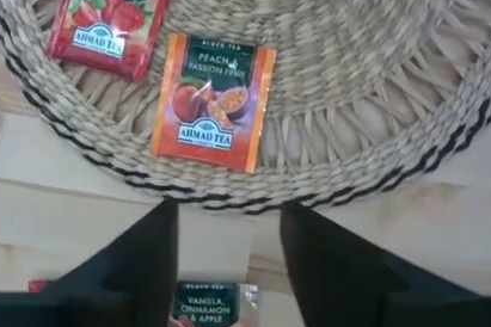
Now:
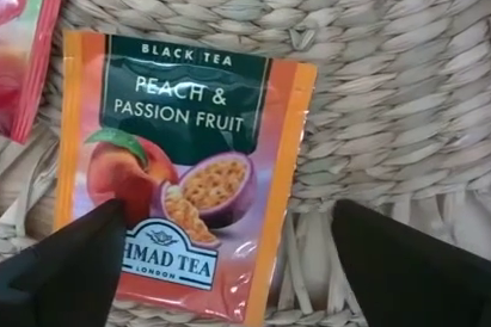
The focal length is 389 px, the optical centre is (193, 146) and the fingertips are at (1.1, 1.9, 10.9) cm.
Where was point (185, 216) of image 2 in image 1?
[219, 115]
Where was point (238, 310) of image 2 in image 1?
[242, 162]
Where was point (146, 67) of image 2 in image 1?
[204, 50]
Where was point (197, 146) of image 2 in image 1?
[225, 83]
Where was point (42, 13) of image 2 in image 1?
[151, 28]
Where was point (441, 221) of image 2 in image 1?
[326, 122]
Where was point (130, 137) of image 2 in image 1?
[196, 79]
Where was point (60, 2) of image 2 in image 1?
[159, 23]
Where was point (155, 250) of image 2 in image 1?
[203, 132]
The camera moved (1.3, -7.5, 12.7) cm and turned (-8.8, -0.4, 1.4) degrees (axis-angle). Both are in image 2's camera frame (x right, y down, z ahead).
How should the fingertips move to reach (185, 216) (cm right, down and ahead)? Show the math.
Same point in image 1: (219, 115)
Lens distortion: small
With the camera's turn undone = (219, 115) rotated by (8.8, 0.4, -1.4) degrees = (221, 53)
Disparity in y = 53 - 216 = -163 px
Pixels from centre = 53 - 146 = -93 px
Depth = (focal length × move down - pixels from centre × move ahead) / disparity = (389 × (-7.5) - (-93) × 12.7) / (-163) = (-2917.5 - (-1181.1)) / (-163) = -1736.4 / (-163) = 10.7 cm
Right of the camera = (x - centre x) × depth / focal length = (185 - 193) × 10.7 / 389 = -0.2 cm
Down from the camera = (y - centre y) × depth / focal length = (216 - 146) × 10.7 / 389 = 1.9 cm
Offset = (right, down, depth) - fingertips = (-0.2, 1.9, 10.7) - (1.1, 1.9, 10.9) = (-1.3, 0.0, -0.2) cm
Between the fingers? yes
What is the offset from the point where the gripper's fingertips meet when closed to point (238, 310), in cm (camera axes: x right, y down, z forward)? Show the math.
Same point in image 1: (242, 162)
Lens distortion: small
With the camera's turn undone = (242, 162) rotated by (8.8, 0.4, -1.4) degrees = (245, 101)
Disparity in y = 101 - 310 = -209 px
Pixels from centre = 101 - 146 = -45 px
Depth = (focal length × move down - pixels from centre × move ahead) / disparity = (389 × (-7.5) - (-45) × 12.7) / (-209) = (-2917.5 - (-571.5)) / (-209) = -2346 / (-209) = 11.2 cm
Right of the camera = (x - centre x) × depth / focal length = (238 - 193) × 11.2 / 389 = 1.3 cm
Down from the camera = (y - centre y) × depth / focal length = (310 - 146) × 11.2 / 389 = 4.7 cm
Offset = (right, down, depth) - fingertips = (1.3, 4.7, 11.2) - (1.1, 1.9, 10.9) = (0.2, 2.8, 0.3) cm
Between the fingers? no
